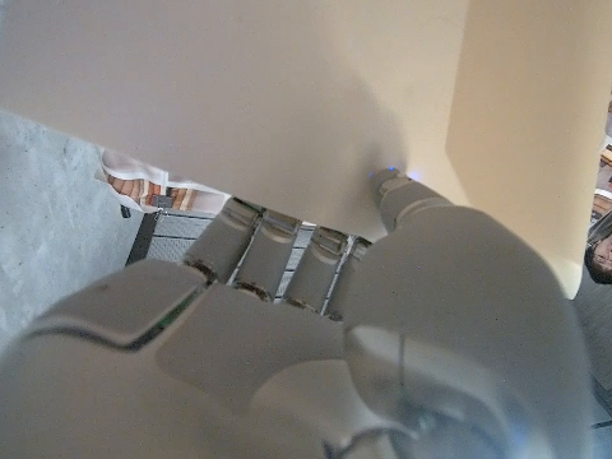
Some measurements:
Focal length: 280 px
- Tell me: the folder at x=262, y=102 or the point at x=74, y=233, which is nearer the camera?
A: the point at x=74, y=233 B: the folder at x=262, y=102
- B: the folder at x=262, y=102
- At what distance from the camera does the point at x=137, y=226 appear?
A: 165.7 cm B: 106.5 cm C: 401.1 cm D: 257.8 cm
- A: 165.7 cm
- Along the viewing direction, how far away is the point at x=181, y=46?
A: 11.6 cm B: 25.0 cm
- A: 11.6 cm
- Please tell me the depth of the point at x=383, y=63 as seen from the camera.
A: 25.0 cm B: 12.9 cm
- B: 12.9 cm
